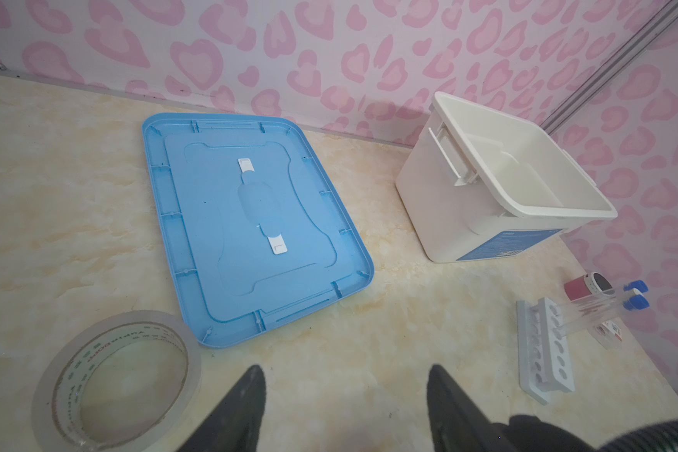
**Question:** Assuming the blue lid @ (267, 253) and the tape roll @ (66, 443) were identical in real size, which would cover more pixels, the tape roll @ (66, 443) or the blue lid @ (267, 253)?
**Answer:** The tape roll.

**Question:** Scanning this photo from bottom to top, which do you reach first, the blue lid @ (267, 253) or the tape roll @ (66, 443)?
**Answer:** The tape roll.

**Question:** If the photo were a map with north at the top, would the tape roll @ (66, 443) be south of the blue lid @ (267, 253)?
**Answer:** Yes.

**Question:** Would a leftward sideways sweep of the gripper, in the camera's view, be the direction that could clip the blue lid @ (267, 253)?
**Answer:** Yes.

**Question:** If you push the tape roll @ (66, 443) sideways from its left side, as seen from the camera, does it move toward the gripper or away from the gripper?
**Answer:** Toward the gripper.

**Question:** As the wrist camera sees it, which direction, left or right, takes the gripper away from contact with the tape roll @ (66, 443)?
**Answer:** Right.

